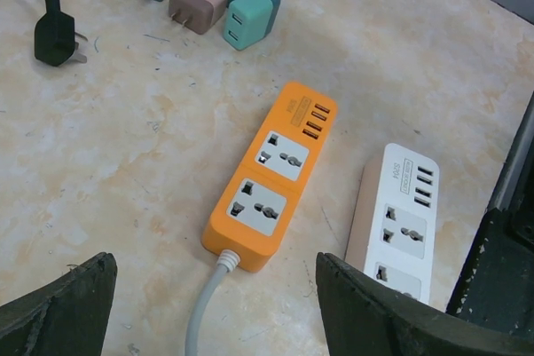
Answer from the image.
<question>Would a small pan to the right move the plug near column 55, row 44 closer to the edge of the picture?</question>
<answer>yes</answer>
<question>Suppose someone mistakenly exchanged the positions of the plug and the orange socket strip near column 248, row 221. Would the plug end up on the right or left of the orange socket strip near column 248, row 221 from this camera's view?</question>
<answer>right</answer>
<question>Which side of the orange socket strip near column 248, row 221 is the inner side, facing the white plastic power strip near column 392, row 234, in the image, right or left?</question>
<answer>right</answer>
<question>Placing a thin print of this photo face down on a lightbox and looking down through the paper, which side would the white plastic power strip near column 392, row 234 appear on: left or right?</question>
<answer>left</answer>
